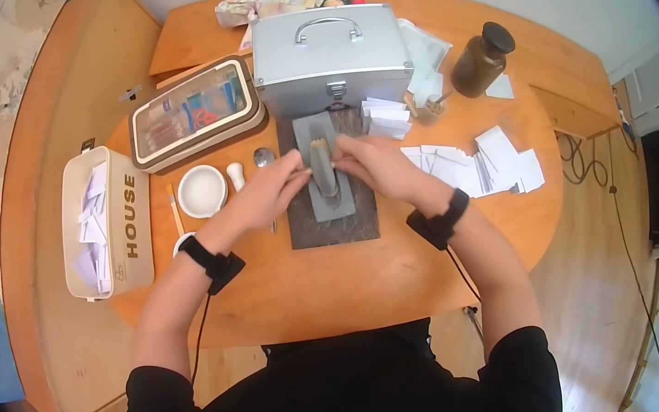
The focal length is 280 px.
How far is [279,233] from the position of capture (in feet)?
1.649

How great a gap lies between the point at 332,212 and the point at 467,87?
1.300 feet

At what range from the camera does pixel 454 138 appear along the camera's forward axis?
1.693 feet

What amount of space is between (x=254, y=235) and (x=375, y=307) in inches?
10.16

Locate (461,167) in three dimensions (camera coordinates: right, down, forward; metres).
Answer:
(0.234, -0.070, 0.460)

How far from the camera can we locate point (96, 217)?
1.332ft

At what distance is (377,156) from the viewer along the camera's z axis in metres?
0.342

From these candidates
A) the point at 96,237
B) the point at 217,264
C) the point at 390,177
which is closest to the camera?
the point at 390,177

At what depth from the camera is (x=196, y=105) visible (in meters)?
0.474

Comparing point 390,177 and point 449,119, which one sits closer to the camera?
point 390,177

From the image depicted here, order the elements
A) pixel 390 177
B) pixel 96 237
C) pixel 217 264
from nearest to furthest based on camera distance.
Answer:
pixel 390 177, pixel 217 264, pixel 96 237

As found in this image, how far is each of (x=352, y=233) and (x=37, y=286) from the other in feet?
2.551

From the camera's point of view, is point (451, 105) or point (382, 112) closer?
point (382, 112)

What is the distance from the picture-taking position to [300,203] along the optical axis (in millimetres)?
464

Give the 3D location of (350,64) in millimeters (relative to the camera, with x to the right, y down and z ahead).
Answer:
(36, -205, 373)

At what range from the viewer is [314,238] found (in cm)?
46.4

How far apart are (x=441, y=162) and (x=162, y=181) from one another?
0.557m

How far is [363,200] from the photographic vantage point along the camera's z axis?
464 mm

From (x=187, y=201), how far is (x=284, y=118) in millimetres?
237

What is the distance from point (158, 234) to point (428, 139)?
1.896 feet

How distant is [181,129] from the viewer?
1.579ft

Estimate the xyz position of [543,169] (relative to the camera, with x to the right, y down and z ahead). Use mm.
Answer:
(499, -93, 510)

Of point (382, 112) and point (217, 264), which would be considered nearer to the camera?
point (217, 264)
